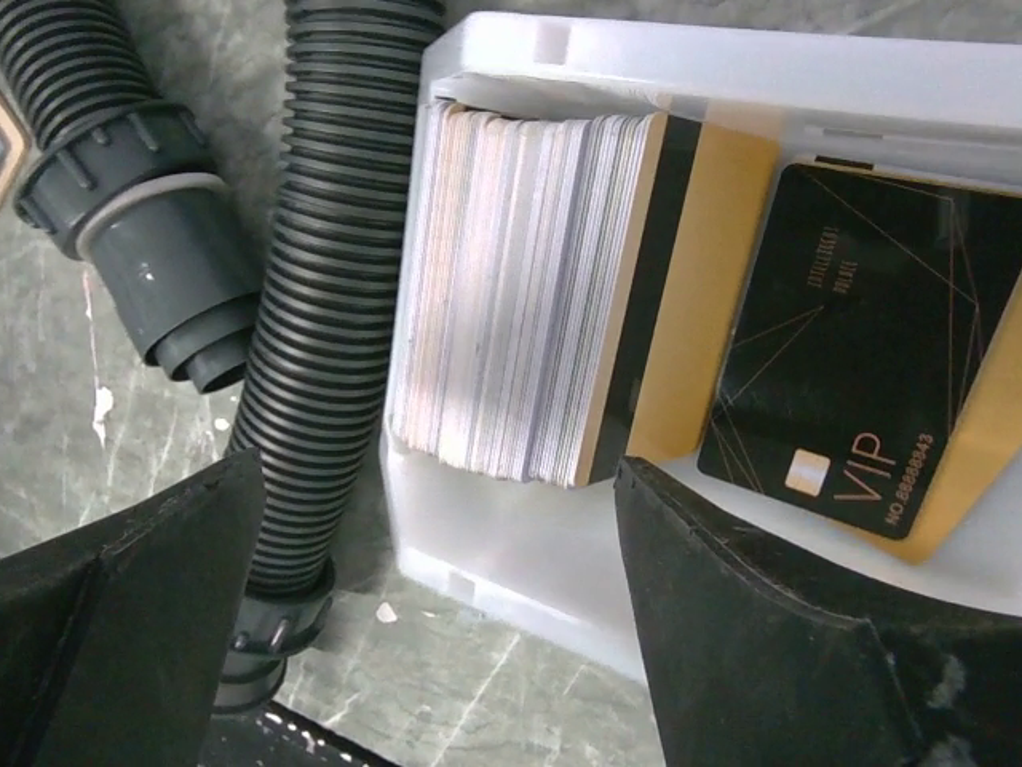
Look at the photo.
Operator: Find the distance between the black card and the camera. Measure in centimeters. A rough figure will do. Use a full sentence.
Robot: The estimated depth of the black card from the camera is 15 centimeters.
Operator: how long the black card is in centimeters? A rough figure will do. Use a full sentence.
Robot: The real-world length of the black card comes to approximately 8 centimeters.
